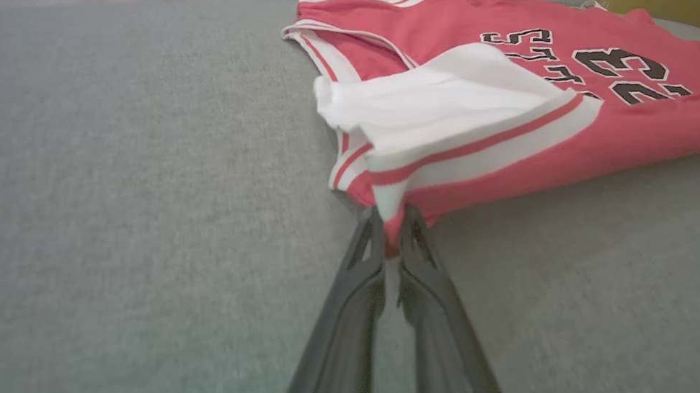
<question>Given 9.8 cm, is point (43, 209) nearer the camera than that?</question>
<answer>no</answer>
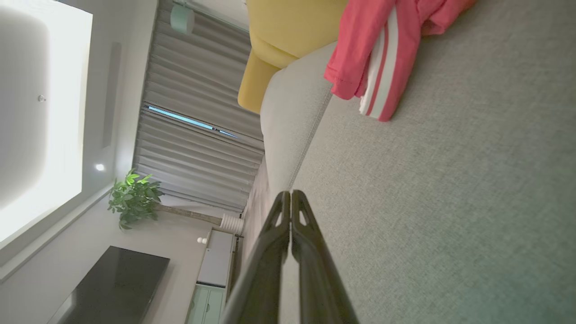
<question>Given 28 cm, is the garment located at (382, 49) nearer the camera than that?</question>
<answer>yes</answer>
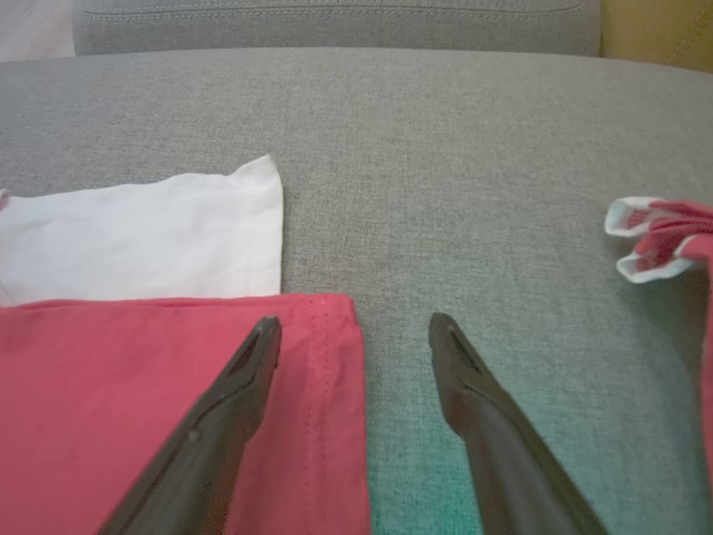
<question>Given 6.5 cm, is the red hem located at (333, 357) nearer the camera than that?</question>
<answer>no</answer>
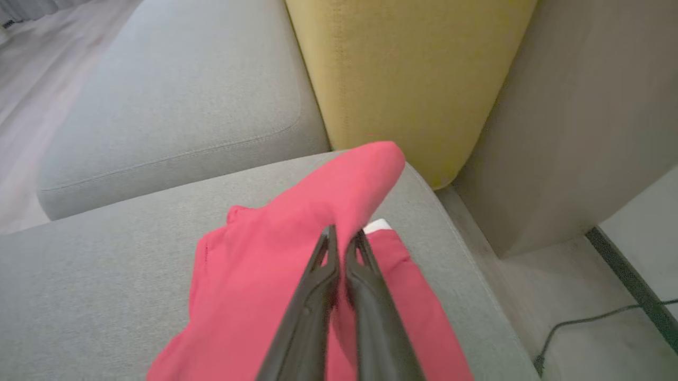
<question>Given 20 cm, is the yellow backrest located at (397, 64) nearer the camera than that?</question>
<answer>no</answer>
